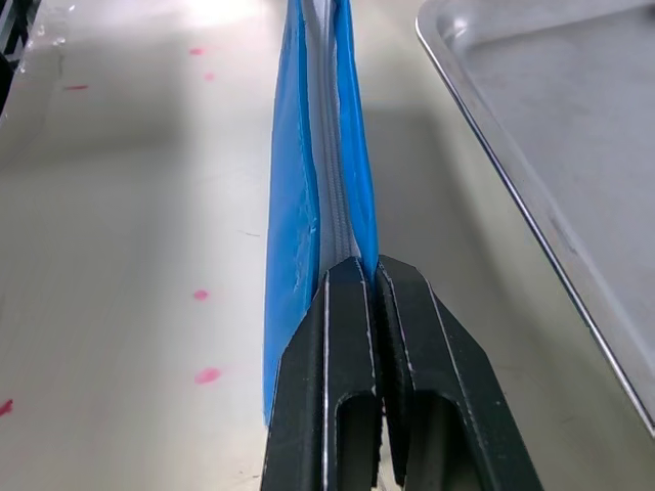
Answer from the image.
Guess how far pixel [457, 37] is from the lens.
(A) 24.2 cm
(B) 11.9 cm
A
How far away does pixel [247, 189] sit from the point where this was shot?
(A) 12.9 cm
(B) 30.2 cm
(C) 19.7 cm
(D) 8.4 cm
C
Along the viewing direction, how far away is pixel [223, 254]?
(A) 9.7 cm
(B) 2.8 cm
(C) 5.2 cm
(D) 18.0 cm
D
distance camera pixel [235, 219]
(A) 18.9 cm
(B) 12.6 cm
A
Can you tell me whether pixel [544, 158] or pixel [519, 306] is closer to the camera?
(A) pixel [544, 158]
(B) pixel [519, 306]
B
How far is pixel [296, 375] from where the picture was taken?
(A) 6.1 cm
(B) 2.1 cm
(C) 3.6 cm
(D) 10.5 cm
A
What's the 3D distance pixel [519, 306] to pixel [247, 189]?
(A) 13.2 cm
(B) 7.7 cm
A
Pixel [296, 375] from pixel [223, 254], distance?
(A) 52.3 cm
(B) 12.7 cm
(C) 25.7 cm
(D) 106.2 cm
B
